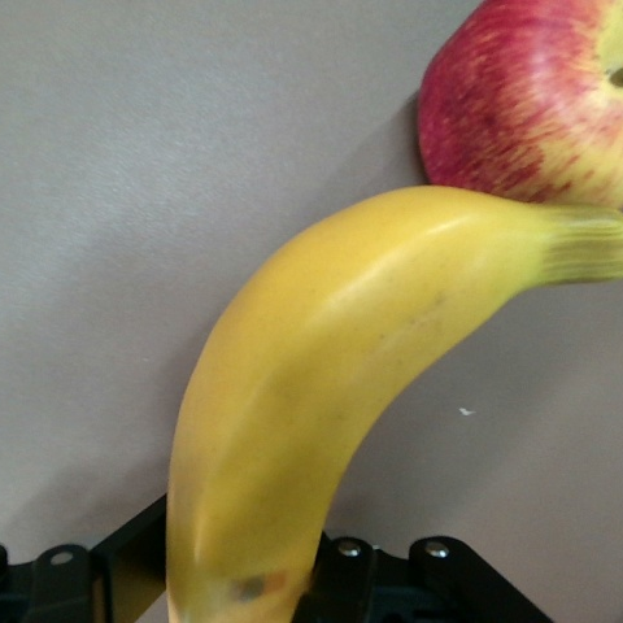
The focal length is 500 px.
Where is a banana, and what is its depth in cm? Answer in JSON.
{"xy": [380, 286], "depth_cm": 9.5}
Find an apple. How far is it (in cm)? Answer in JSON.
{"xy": [545, 107], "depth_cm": 11.0}
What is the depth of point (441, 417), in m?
0.176
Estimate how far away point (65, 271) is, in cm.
15.5
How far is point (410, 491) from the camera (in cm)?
17.7
